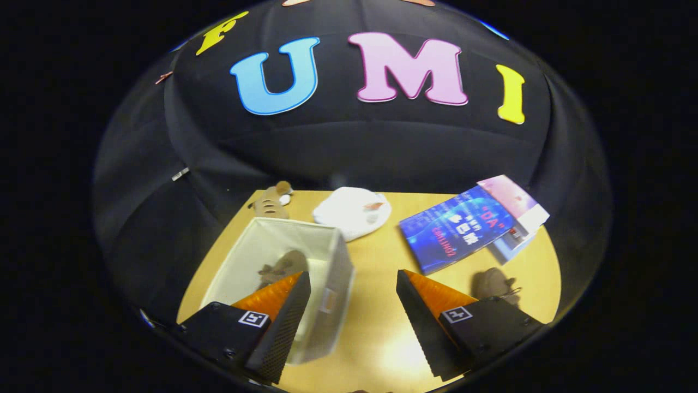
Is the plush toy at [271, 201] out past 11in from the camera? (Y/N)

Y.

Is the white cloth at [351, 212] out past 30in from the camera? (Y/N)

N.

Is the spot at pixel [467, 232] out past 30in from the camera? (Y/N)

N.

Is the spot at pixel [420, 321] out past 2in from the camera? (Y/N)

Y.

